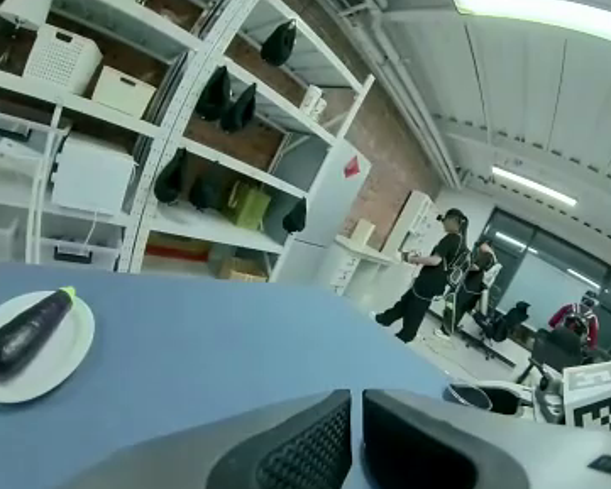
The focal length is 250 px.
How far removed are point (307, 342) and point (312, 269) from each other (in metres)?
1.763

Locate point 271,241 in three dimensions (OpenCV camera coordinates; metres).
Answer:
(-0.245, -0.026, 1.863)

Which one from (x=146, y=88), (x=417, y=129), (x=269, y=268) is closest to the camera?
(x=146, y=88)

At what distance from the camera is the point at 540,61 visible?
50.20 inches

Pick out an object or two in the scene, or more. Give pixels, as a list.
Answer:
- eggplant [29,330]

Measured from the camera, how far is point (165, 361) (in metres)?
0.277

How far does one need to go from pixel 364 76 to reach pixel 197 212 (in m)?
2.074

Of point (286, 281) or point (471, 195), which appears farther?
point (471, 195)

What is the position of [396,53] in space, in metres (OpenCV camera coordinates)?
(0.721, -1.685, 1.869)

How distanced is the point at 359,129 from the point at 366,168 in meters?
0.827

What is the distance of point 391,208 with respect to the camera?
12.298 ft

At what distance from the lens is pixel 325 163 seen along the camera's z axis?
1.723 meters

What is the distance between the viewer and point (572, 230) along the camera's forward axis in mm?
2986

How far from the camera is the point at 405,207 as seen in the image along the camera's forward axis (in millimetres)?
3958

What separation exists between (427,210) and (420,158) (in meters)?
0.898

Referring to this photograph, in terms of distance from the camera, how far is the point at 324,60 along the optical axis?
1460 millimetres

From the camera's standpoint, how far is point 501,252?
3818 mm
